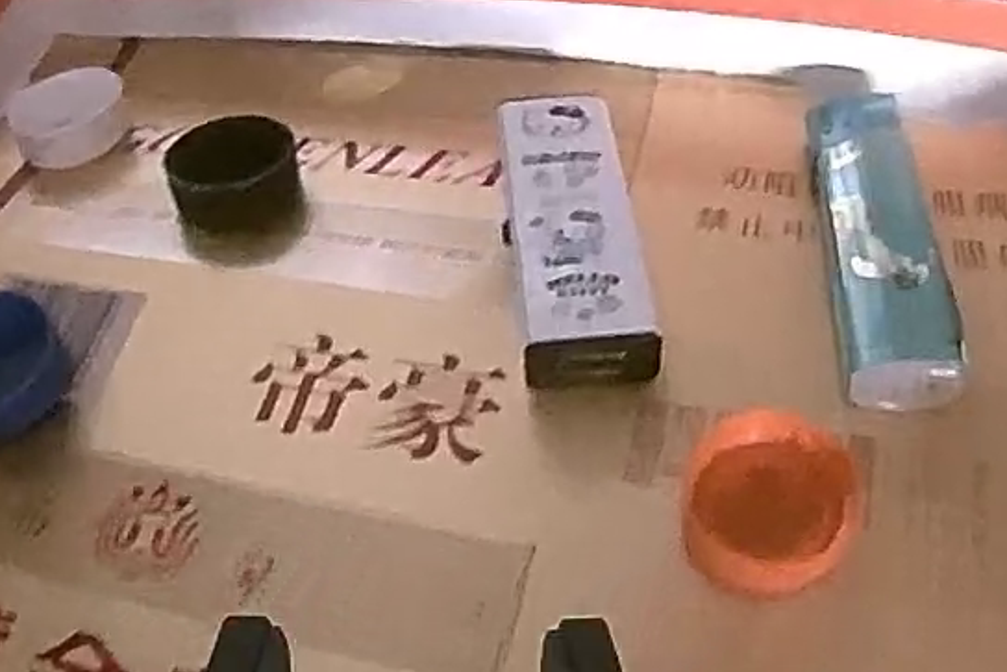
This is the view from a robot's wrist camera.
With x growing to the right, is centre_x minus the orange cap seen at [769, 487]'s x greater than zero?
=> no
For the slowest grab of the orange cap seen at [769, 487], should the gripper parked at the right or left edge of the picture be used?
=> left
